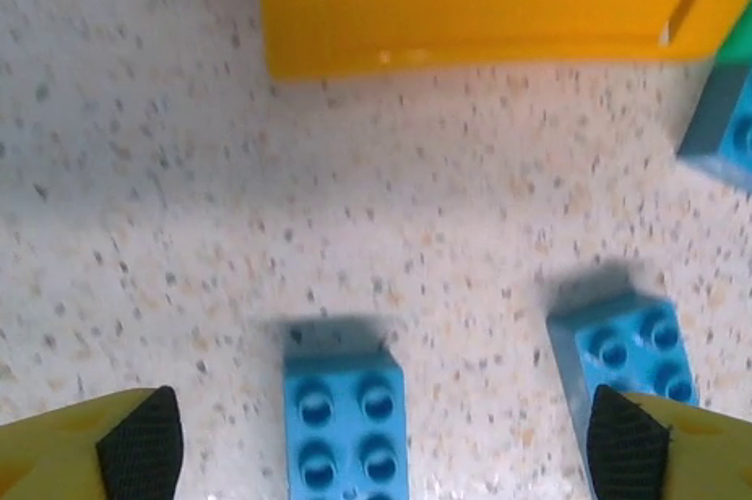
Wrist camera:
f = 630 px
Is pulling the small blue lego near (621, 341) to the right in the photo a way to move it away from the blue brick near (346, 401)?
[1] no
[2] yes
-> 2
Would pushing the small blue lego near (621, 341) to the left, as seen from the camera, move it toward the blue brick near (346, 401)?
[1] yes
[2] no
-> 1
